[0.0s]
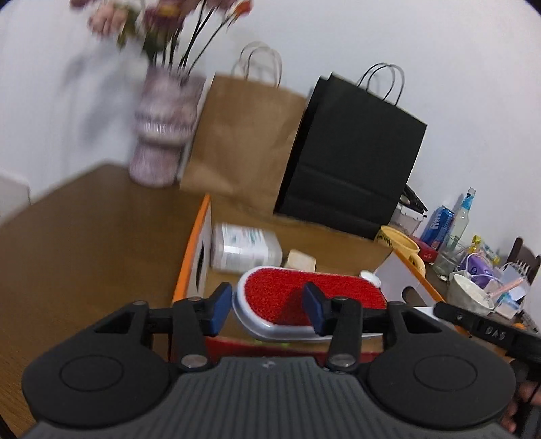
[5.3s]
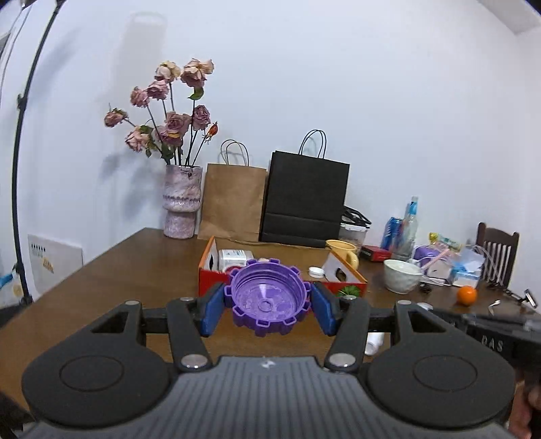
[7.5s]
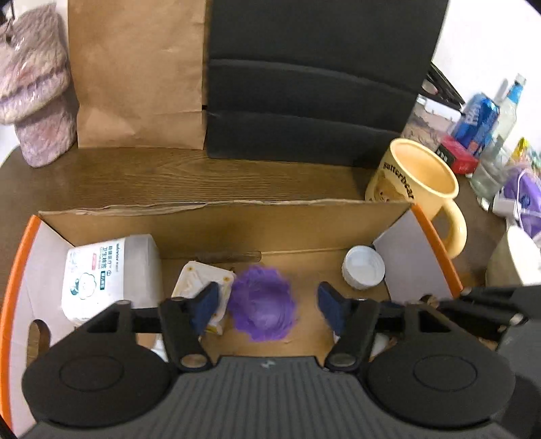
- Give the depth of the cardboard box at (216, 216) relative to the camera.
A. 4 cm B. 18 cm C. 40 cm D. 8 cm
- B
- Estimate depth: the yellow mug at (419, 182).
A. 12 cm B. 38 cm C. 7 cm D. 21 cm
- D
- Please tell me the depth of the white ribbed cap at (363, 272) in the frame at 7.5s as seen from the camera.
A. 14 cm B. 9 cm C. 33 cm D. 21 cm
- D
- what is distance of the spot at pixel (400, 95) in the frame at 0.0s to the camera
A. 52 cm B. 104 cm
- A
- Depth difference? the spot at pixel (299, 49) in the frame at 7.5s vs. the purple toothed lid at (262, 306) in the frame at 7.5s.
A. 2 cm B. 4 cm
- B
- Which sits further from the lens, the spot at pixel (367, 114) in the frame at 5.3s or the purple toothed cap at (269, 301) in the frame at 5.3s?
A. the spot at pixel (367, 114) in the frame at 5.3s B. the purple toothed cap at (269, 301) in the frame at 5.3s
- A
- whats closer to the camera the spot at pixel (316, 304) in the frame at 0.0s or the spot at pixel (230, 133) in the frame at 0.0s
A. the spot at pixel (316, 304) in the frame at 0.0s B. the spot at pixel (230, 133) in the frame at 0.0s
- A
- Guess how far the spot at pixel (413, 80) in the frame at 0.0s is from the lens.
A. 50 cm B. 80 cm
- A
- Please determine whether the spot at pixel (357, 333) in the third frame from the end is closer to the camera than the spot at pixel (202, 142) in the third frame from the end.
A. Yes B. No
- A
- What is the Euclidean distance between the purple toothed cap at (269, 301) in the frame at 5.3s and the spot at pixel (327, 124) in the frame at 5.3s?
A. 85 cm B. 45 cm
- A
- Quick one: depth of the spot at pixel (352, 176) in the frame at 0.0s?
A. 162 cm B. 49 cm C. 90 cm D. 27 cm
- B
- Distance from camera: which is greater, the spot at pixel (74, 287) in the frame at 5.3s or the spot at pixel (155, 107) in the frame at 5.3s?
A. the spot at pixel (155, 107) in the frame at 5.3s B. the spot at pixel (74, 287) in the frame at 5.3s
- A
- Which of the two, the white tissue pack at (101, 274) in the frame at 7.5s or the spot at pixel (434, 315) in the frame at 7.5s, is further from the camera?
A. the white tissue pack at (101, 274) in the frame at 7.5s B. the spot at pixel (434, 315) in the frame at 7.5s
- A
